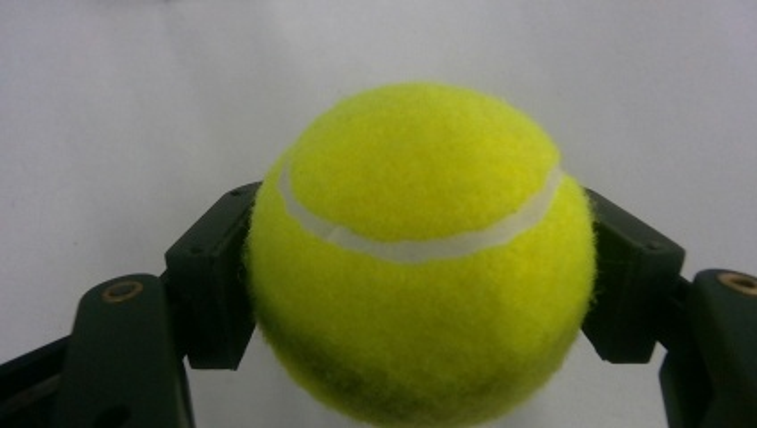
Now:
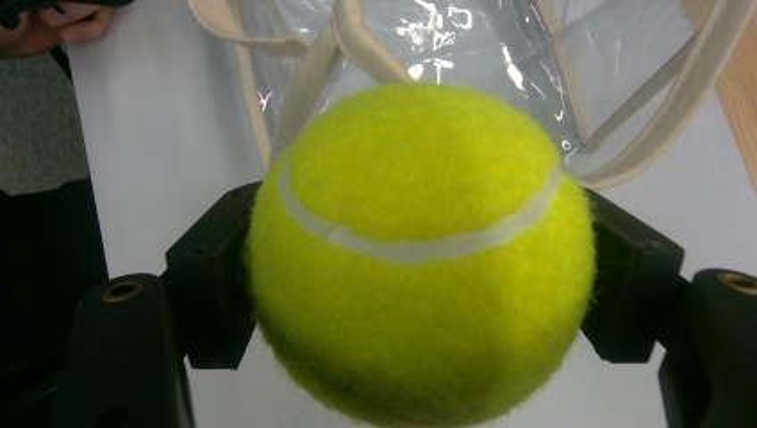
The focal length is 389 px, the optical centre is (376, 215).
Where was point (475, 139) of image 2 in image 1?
moved
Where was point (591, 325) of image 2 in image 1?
on the gripper
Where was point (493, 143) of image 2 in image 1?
moved
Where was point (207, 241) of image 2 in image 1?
on the gripper
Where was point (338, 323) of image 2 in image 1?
moved
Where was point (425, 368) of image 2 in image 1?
moved
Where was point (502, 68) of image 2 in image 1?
out of view
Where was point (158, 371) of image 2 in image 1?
on the gripper
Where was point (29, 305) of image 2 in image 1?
out of view
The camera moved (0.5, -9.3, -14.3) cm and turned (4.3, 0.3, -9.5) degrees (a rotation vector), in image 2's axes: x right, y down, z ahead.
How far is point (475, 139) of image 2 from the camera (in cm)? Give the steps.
In image 1: it moved, so can't triangulate
Depth ≈ 6.8 cm
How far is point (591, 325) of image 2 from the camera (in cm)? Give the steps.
In image 1: it moves with the camera, so can't triangulate
Depth ≈ 8.7 cm
